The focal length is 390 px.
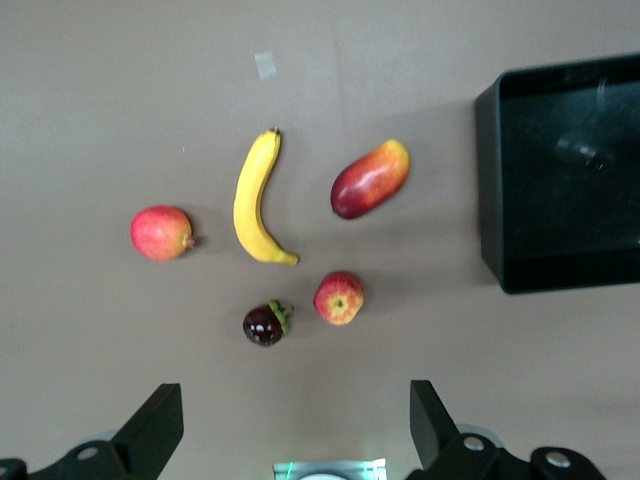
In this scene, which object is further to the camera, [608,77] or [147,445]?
[608,77]

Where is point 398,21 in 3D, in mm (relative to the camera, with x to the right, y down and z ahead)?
(95, -282, 487)

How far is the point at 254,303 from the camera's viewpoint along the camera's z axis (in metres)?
0.606

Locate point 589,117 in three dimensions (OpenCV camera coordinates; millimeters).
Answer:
(344, -164, 497)

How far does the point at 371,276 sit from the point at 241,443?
0.385 m

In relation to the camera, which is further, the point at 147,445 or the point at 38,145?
the point at 38,145

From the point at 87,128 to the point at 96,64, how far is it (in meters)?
0.089

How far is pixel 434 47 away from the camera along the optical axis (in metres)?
0.492

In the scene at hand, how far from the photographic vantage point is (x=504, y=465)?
100mm

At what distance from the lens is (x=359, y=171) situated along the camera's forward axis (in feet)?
1.599

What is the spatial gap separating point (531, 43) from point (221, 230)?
48.3cm

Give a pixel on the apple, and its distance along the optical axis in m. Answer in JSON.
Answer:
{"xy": [339, 297], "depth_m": 0.525}

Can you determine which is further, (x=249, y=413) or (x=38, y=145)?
(x=249, y=413)

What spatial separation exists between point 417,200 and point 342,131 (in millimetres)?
141

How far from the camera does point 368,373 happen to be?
621mm

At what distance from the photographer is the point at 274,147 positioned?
515 millimetres

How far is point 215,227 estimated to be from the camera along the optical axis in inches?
22.77

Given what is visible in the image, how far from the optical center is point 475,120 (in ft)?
1.672
